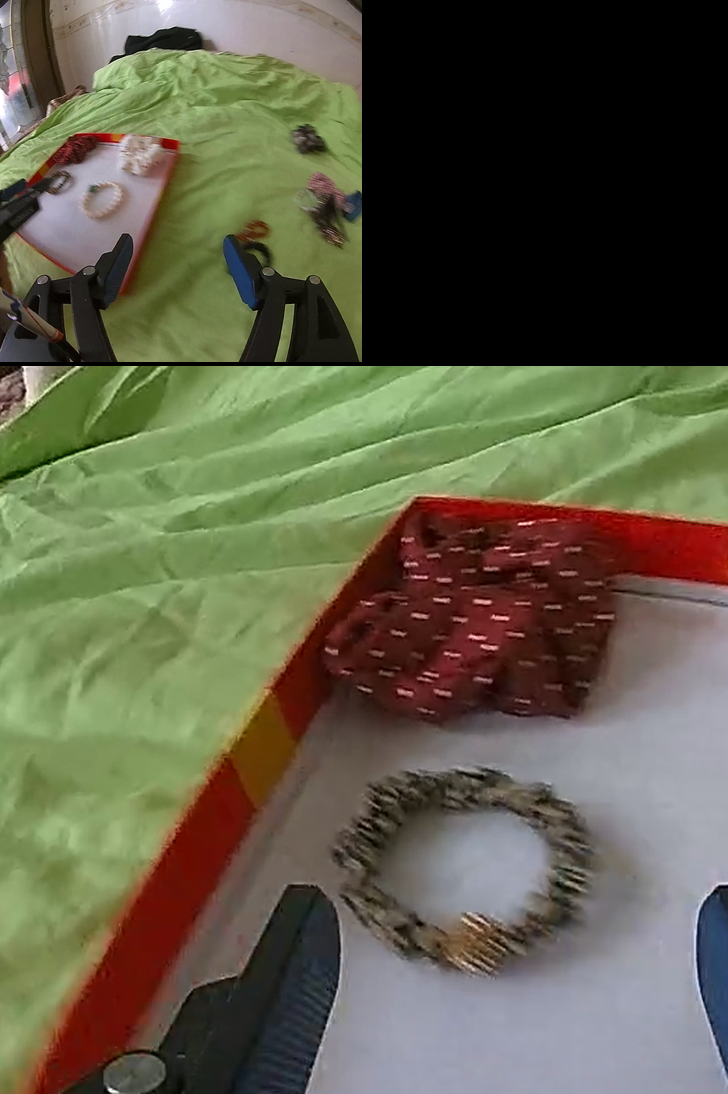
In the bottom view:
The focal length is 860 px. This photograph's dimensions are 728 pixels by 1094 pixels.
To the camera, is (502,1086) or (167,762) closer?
(502,1086)

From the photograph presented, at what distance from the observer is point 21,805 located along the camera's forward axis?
242 millimetres

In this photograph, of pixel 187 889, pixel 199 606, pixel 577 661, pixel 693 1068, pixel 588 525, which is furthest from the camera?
pixel 199 606

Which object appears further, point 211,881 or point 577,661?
point 577,661

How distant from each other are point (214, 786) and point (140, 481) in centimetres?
23.3

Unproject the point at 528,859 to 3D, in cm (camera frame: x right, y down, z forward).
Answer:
(3.9, 3.1, 20.2)

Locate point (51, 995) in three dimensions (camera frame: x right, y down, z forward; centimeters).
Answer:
(-7.9, 6.5, 19.5)

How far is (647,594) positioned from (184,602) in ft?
0.525

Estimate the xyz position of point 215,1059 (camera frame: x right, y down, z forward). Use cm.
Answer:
(-1.6, 3.3, 8.1)

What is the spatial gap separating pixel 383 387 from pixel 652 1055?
1.158ft

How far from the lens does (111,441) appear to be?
41.7 centimetres

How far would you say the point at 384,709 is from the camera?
0.247 metres

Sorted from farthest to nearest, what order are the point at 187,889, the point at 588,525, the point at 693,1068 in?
the point at 588,525
the point at 187,889
the point at 693,1068

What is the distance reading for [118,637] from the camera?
11.21 inches

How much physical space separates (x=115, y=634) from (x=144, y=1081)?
226 millimetres

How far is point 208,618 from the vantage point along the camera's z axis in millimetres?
292

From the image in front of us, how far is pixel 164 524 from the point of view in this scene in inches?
13.56

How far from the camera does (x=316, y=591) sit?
0.300m

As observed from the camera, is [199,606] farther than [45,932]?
Yes

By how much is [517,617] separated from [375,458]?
17.9cm

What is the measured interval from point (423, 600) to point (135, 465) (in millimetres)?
238

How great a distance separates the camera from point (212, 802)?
0.201 meters

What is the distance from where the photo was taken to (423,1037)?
173 mm
